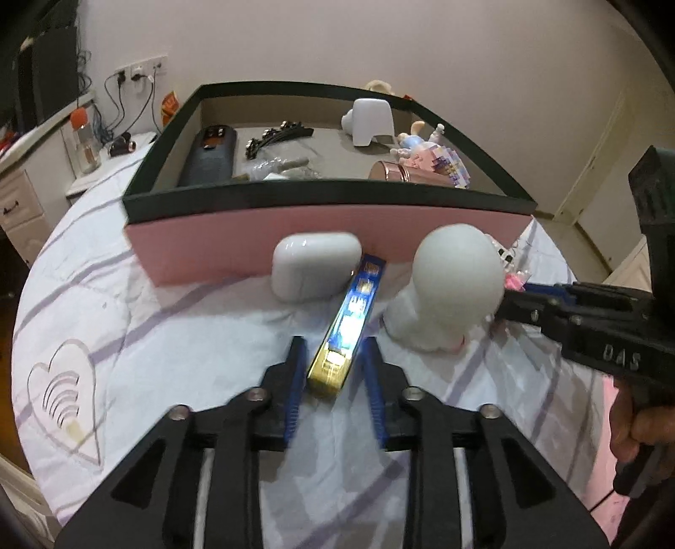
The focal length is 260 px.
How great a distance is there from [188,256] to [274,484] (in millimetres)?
110

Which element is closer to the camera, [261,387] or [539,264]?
[261,387]

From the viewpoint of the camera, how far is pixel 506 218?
0.522ft

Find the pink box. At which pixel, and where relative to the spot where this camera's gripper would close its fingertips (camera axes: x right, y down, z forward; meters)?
[337, 217], offset (0.003, -0.063, -0.009)

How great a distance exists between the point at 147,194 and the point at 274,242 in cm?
6.5

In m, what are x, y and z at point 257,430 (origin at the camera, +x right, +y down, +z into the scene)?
(-0.022, 0.045, 0.065)

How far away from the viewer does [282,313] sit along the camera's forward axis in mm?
128

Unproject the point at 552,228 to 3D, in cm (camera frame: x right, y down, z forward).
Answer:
(238.2, -53.4, 201.1)

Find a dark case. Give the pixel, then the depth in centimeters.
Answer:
[209, 156], 17.7 centimeters

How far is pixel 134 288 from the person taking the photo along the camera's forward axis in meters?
0.116

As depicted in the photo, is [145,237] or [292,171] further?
[292,171]

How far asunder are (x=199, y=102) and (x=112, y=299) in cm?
22.8

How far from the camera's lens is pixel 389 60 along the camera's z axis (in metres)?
0.813

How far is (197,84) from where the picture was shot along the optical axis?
2.355 feet

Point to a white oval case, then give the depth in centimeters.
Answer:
(317, 270), 11.6 centimeters

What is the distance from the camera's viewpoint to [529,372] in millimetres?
127

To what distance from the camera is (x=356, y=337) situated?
111 mm

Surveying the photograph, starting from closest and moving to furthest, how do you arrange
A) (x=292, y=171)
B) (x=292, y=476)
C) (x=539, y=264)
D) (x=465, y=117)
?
(x=292, y=476), (x=292, y=171), (x=539, y=264), (x=465, y=117)

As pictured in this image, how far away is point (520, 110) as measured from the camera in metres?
1.051

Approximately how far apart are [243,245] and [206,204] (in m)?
0.028
